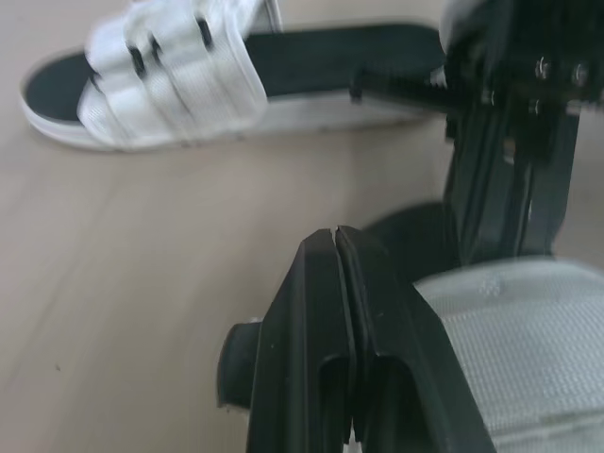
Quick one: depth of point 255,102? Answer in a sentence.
Point 255,102 has a depth from the camera of 19.2 centimeters.
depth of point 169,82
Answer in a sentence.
From where the picture was taken, point 169,82 is about 17.9 centimeters away.
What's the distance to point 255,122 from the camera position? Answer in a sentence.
The camera sees point 255,122 at a depth of 20.1 centimeters.
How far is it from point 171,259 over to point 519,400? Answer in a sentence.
The distance separating point 171,259 and point 519,400 is roughly 14.0 centimeters.
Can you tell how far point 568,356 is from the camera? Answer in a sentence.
From where the picture was taken, point 568,356 is about 6.8 centimeters away.
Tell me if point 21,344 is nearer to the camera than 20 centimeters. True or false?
true
